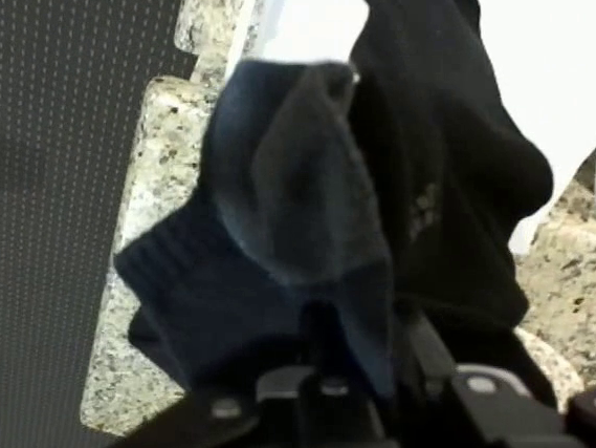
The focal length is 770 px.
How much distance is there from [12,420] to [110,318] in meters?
2.201

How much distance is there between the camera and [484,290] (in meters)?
0.166

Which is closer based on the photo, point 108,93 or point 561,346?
point 561,346

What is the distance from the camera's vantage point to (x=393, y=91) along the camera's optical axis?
0.161 metres

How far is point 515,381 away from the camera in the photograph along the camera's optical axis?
135 millimetres

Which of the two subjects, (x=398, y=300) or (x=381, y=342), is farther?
(x=398, y=300)

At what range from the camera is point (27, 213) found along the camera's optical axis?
2025 millimetres

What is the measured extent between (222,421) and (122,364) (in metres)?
0.734

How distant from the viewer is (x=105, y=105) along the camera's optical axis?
177.9cm

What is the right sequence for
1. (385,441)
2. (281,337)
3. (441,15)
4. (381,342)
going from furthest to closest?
(441,15) → (281,337) → (381,342) → (385,441)

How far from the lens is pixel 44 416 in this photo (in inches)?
104.61

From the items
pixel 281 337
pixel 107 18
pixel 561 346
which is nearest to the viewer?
pixel 281 337

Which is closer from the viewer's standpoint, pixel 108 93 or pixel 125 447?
pixel 125 447

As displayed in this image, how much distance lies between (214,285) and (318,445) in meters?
0.060

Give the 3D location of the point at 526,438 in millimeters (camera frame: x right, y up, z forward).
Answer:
(32, -30, 108)

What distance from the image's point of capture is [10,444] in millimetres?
2811

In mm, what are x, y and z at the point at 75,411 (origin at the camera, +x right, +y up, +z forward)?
(-783, -661, 2609)

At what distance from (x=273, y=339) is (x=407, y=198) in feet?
0.128

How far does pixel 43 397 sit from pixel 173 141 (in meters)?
2.218

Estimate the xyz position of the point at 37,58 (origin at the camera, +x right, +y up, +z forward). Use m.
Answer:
(-0.591, 0.374, 1.724)

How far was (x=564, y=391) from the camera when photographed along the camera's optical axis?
750 mm

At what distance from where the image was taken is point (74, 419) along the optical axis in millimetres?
2638

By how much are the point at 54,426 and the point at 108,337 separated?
2112mm
